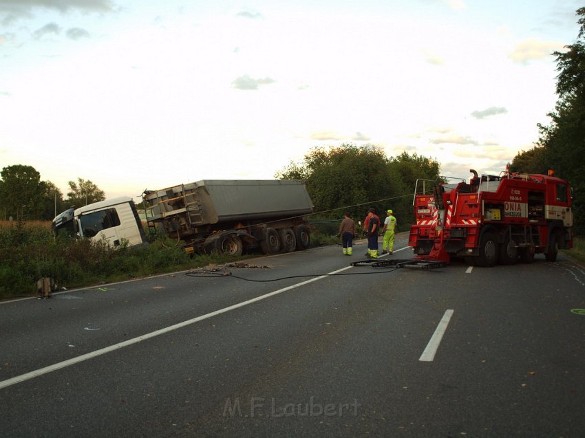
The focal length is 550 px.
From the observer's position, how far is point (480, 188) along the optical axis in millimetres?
16875

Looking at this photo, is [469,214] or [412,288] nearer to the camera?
[412,288]

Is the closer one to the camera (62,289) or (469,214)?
(62,289)

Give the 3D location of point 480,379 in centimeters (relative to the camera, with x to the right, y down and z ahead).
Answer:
(179, 153, 528)

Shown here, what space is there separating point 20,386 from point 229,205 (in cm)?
1570

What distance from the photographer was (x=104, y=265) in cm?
1517

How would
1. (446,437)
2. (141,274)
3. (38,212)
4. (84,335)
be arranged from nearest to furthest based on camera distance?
(446,437) < (84,335) < (141,274) < (38,212)

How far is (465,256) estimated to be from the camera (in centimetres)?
1638

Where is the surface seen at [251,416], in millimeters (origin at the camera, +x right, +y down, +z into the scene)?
(-324, 1561, 4383)

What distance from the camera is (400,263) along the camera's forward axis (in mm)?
15594

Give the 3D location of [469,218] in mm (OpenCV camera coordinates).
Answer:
(5159, -20, 16203)

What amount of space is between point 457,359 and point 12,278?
32.1 ft

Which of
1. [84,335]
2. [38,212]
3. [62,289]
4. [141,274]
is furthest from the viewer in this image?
[38,212]

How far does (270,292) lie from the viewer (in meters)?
11.2

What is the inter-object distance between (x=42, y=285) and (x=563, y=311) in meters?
9.70

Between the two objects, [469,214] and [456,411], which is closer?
[456,411]

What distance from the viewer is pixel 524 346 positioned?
6.61 metres

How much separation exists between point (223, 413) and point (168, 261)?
13.3 meters

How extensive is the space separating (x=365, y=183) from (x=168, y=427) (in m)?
45.1

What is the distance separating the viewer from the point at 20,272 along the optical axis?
1226cm

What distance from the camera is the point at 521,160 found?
68.8 meters

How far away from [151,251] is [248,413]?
1388cm

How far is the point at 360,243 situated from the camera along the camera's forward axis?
30.8 meters
